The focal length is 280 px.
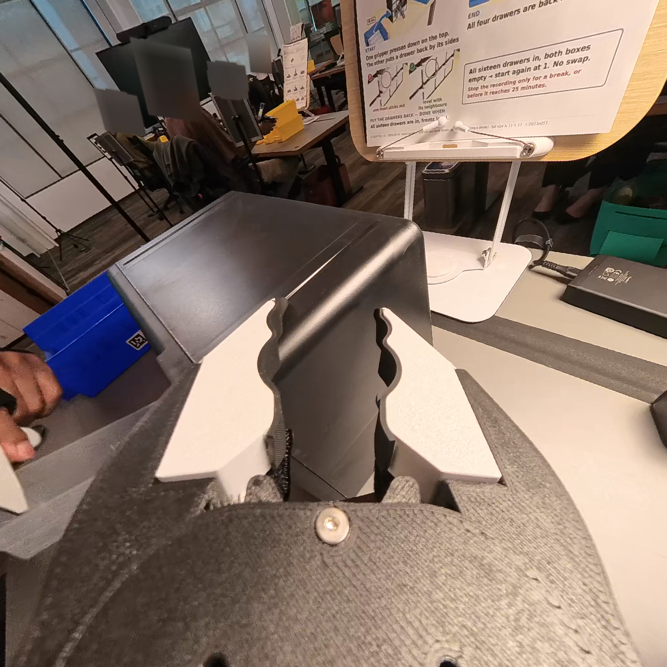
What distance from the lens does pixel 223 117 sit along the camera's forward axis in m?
1.828

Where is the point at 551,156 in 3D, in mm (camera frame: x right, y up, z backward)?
(224, 182, -287)

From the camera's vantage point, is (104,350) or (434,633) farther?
(104,350)

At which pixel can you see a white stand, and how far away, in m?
(479, 283), 0.397 m

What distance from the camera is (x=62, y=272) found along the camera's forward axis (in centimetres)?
414.3

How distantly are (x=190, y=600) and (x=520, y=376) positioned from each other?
1.128 ft

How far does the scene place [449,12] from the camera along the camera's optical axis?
0.278m

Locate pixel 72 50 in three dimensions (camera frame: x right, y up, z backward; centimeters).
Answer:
(-451.7, 490.9, -484.9)

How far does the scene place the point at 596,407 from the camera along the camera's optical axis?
0.861 feet

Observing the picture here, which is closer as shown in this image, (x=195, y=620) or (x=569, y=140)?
(x=195, y=620)

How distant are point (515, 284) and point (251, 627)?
44.2 centimetres

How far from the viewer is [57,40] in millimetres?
4693

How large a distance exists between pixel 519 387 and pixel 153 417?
0.331 m

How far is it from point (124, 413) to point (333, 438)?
43.8cm

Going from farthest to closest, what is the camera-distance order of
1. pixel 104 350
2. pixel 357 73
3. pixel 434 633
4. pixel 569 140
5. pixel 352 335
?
1. pixel 104 350
2. pixel 357 73
3. pixel 569 140
4. pixel 352 335
5. pixel 434 633

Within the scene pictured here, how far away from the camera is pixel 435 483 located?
2.54 inches

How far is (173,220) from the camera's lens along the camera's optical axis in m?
4.059

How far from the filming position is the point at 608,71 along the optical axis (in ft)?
0.753
